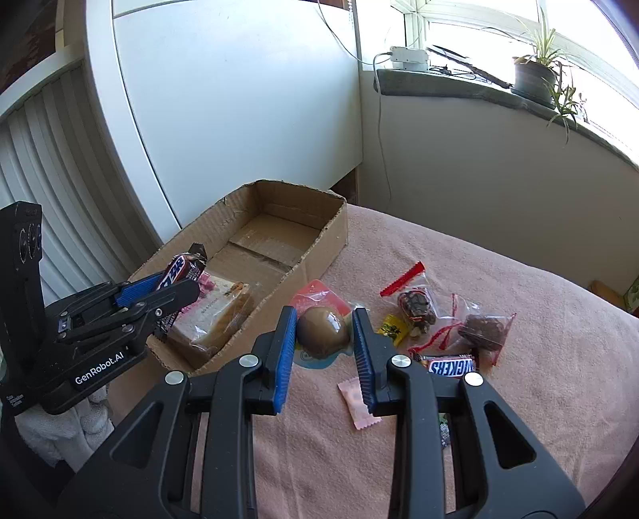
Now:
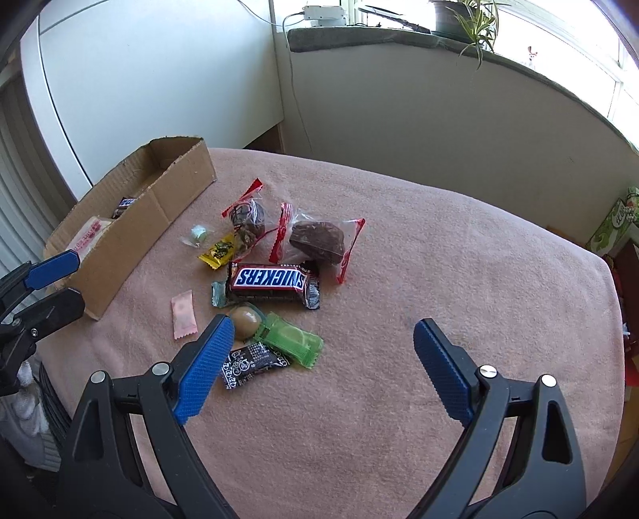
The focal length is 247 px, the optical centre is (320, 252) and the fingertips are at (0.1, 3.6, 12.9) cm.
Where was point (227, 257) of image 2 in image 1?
[396, 342]
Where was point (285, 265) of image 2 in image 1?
[462, 355]
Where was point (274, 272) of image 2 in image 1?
[457, 363]
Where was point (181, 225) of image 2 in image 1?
[322, 296]
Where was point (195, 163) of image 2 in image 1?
[338, 227]
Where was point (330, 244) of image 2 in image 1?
[497, 337]
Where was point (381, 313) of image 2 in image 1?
[519, 386]
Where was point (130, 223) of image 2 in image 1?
[280, 299]
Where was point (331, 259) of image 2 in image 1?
[494, 348]
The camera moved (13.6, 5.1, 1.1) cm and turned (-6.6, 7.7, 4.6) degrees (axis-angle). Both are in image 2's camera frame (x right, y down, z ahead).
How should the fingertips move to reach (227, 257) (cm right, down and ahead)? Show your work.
In image 1: (396, 342)
Lens distortion: too large to triangulate
Estimated depth: about 22.1 cm
Right of the camera: about -8.7 cm
Down from the camera: about 0.4 cm
From the fingertips = (right, down, depth) - fingertips = (-8.7, 0.4, 22.1) - (0.1, 3.6, 12.9) = (-8.8, -3.2, 9.2) cm
Between the fingers? no
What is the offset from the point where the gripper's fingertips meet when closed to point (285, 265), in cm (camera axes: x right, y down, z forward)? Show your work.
In image 1: (462, 355)
Lens distortion: too large to triangulate
Estimated depth: about 19.5 cm
Right of the camera = (x - centre x) * depth / focal length = (285 - 320) * 19.5 / 247 = -2.8 cm
Down from the camera = (y - centre y) * depth / focal length = (265 - 252) * 19.5 / 247 = 1.0 cm
From the fingertips = (right, down, depth) - fingertips = (-2.8, 1.0, 19.5) - (0.1, 3.6, 12.9) = (-2.9, -2.6, 6.6) cm
Between the fingers? no
